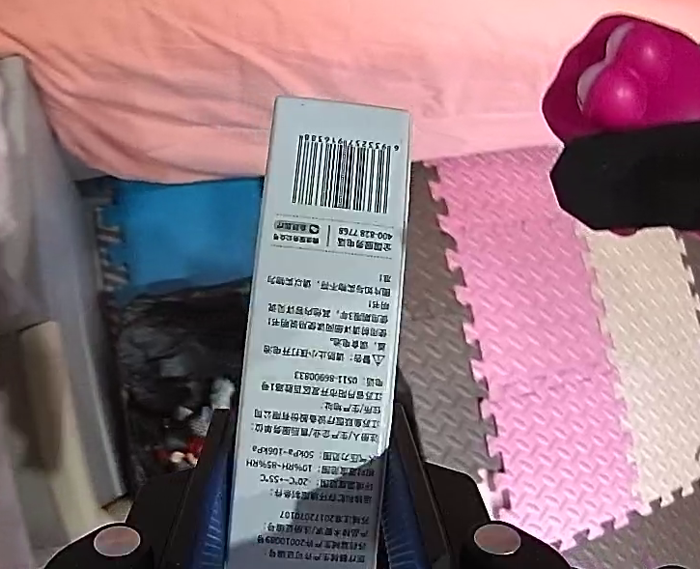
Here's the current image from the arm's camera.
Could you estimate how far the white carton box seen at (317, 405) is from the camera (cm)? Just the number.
10.3
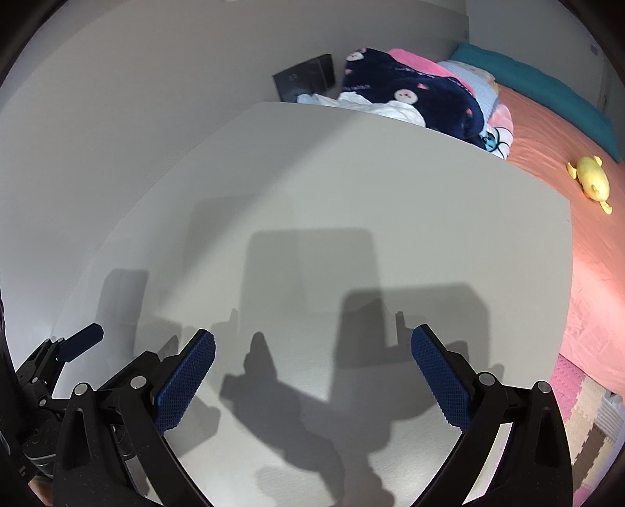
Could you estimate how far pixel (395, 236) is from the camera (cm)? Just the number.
16.5
